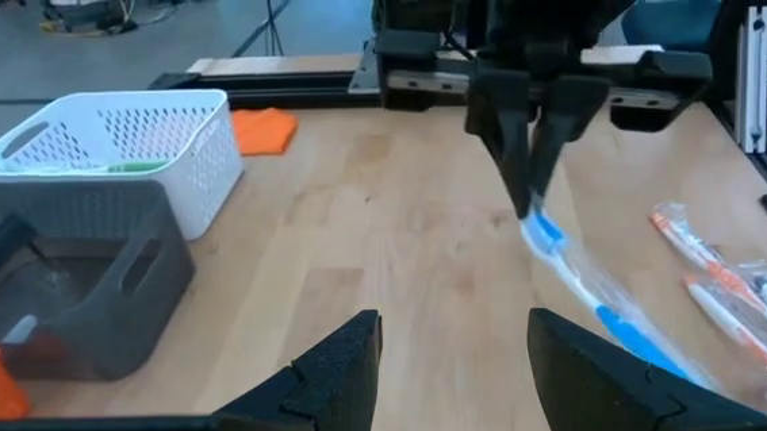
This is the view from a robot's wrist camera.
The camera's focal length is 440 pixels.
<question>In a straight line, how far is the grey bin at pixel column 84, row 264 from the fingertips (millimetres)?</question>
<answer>429</answer>
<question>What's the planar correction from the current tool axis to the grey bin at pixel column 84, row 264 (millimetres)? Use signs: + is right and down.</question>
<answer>-314, 96</answer>
